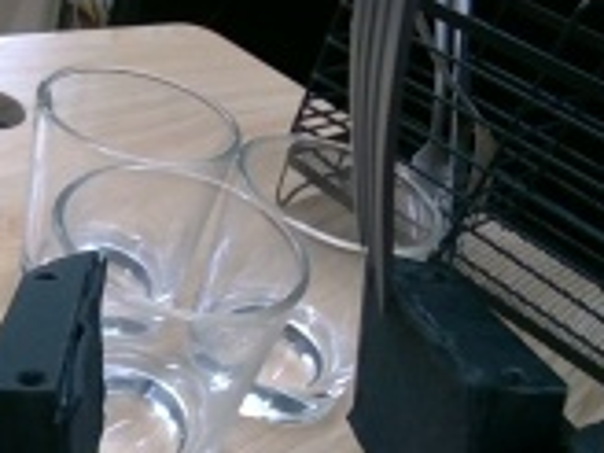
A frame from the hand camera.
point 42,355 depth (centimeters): 7.7
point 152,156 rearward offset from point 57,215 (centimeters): 9.8
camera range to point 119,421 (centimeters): 21.6
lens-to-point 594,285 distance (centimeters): 45.7
